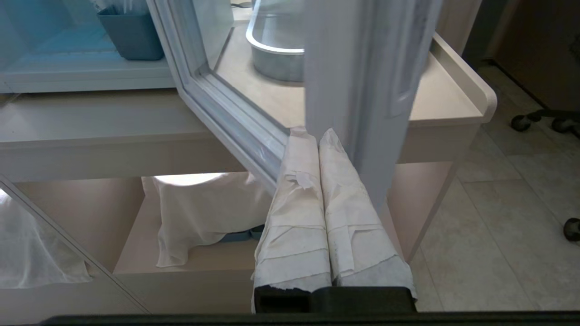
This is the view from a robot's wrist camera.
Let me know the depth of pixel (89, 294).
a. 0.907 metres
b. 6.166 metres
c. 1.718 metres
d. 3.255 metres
a
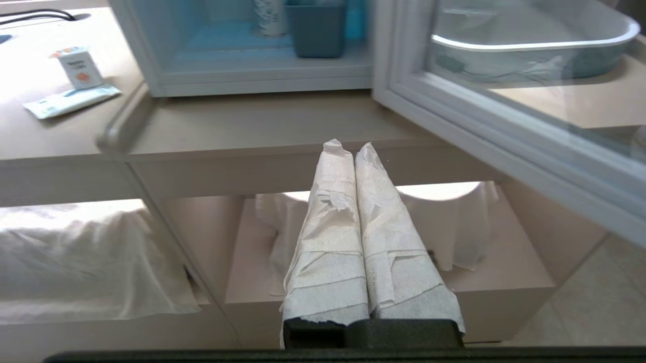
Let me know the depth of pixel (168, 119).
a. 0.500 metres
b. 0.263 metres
a
